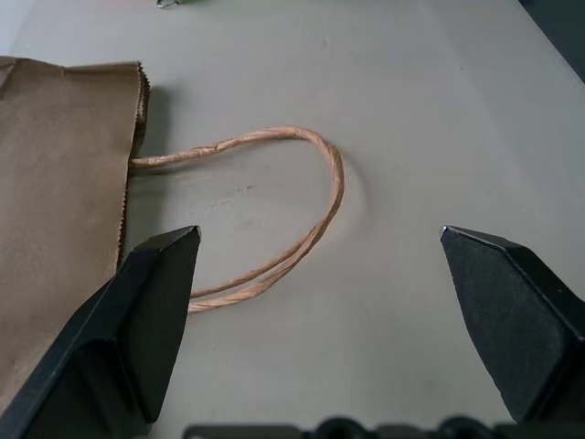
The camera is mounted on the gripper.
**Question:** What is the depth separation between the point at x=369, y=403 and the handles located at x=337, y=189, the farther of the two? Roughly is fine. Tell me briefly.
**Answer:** The handles located at x=337, y=189 is 4 cm farther back.

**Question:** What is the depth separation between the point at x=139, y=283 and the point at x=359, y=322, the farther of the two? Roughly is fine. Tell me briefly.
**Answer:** The point at x=359, y=322 is 6 cm farther back.

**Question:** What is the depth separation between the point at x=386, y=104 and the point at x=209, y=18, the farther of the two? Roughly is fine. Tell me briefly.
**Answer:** The point at x=209, y=18 is 6 cm farther back.

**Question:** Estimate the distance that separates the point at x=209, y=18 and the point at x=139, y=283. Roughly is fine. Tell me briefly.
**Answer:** It's about 22 cm.

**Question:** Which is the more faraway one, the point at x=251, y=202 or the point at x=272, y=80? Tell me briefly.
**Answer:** Looks like the point at x=272, y=80.

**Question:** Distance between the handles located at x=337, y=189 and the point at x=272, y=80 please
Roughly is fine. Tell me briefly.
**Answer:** Around 8 cm, point to point.

